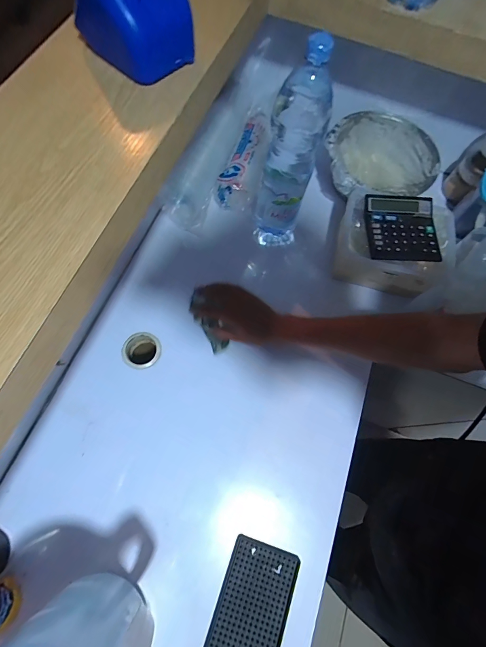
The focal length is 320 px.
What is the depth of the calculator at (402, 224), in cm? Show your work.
Edges: (364, 228), (435, 228)
True size ≈ 12.8 cm
Apparent size = 435 − 364 = 71 px
Distance = focal length × true size ÷ apparent size = 320 × 12.8 ÷ 71 = 57.7 cm
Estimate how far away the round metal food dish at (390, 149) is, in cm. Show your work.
Edges: (328, 154), (439, 154)
True size ≈ 23.5 cm
Apparent size = 439 − 328 = 111 px
Distance = focal length × true size ÷ apparent size = 320 × 23.5 ÷ 111 = 67.7 cm
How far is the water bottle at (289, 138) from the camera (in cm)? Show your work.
Edges: (322, 30), (268, 245)
True size ≈ 36.8 cm
Apparent size = √((322 − 268)² + (245 − 30)²) = 222 px
Distance = focal length × true size ÷ apparent size = 320 × 36.8 ÷ 222 = 53.0 cm
